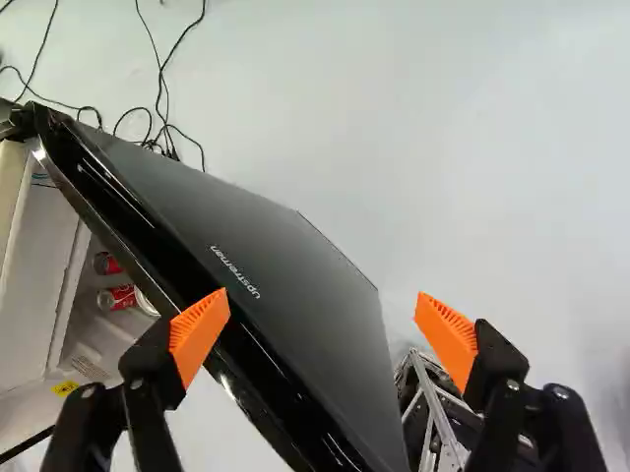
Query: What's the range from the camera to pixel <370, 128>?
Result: 92.8cm
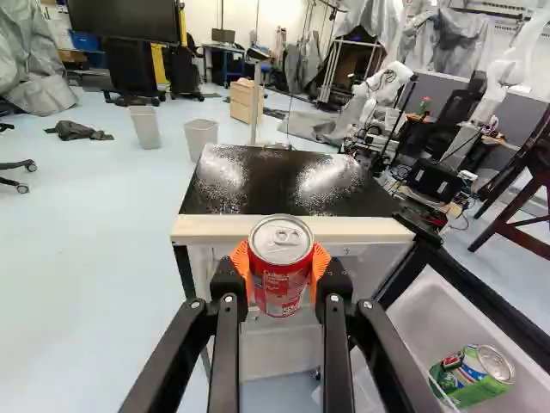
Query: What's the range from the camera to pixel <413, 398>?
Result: 7.8cm
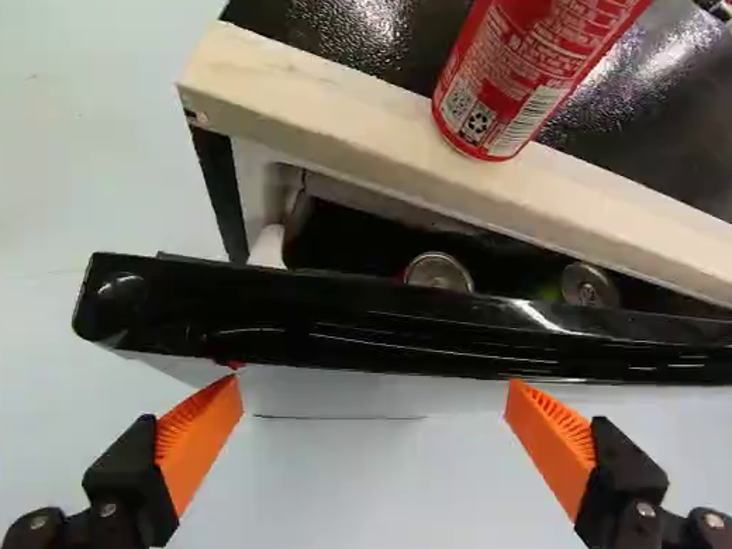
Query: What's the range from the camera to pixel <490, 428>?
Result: 93.8cm
